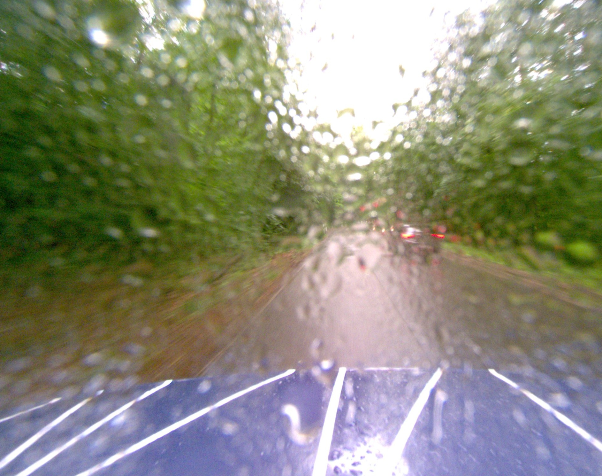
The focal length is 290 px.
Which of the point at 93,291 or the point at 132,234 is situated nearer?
the point at 93,291

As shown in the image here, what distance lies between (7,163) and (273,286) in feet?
18.2

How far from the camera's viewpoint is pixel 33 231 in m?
6.23

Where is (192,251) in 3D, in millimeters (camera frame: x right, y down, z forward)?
(-3747, 453, 11174)

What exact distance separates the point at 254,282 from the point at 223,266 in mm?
3434

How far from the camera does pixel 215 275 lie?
32.7ft

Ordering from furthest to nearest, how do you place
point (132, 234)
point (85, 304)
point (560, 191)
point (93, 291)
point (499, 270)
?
point (560, 191)
point (499, 270)
point (132, 234)
point (93, 291)
point (85, 304)

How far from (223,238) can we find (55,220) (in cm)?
769

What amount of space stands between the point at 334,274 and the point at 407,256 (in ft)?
10.6

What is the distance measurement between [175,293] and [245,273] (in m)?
3.75

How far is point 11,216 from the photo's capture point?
5.95 metres

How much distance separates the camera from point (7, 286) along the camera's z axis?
497 centimetres

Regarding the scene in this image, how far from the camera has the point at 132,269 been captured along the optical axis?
7.26 meters

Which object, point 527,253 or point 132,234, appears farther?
point 527,253

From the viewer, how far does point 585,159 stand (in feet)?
27.8

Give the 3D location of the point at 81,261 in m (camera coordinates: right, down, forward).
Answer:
(-4.30, 0.44, 6.62)

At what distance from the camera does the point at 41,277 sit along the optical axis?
528 cm

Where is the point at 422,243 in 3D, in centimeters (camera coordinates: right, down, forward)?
(459, 22, 1028)

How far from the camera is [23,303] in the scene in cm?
496

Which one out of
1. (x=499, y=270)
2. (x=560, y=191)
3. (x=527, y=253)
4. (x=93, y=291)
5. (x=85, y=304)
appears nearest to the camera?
(x=85, y=304)

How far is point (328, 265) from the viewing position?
11.3 meters

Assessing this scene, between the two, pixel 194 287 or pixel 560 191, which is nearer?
pixel 194 287

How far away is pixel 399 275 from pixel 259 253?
7669mm
